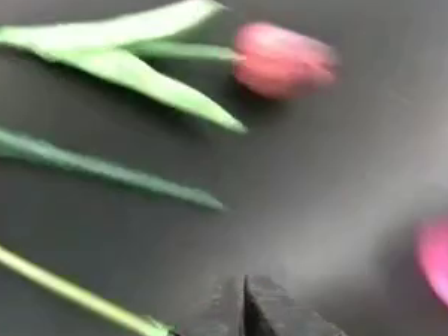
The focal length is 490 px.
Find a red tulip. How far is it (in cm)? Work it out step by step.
Location: (285, 61)
Edges: (271, 98), (293, 31)
Apparent size = √((293 - 271)² + (98 - 31)²) = 71 px
Actual size ≈ 3.7 cm
Depth = focal length · actual size / apparent size = 490 · 3.7 / 71 = 25.5 cm
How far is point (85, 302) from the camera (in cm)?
23.0
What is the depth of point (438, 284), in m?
0.265
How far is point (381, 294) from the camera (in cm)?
26.0
